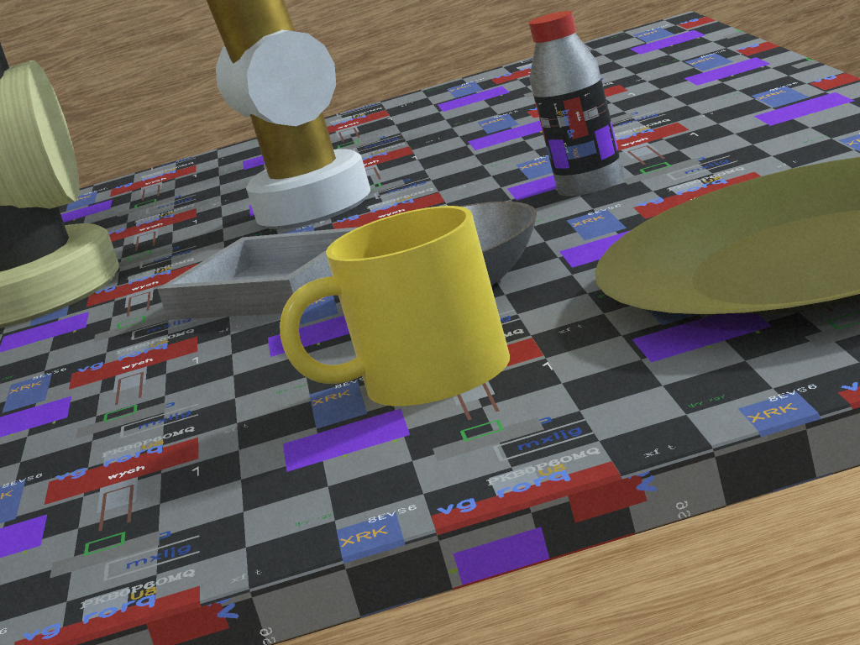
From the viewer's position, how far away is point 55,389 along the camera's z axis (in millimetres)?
1085

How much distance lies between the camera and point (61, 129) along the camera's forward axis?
1.316 metres

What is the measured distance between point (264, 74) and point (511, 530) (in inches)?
24.17

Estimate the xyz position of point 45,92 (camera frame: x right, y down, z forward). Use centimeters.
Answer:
(-28.7, -17.1, 129.5)

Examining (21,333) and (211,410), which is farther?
(21,333)

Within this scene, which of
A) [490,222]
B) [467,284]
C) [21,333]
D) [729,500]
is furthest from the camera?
[21,333]

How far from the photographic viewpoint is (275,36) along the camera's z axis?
1.274m

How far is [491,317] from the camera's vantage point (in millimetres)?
900

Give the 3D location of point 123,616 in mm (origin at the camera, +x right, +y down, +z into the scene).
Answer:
(-132, 126, 746)

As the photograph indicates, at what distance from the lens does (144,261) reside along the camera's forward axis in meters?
1.340

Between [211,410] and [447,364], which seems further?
[211,410]

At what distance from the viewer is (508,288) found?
1.035m

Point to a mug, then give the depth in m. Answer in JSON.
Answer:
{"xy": [407, 309], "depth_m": 0.874}

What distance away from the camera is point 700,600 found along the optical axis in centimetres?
201.3

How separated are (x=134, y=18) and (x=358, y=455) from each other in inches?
97.72

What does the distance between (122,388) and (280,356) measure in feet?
0.335

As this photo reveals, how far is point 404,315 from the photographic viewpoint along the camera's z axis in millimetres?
875

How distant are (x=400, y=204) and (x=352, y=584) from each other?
58.6 centimetres
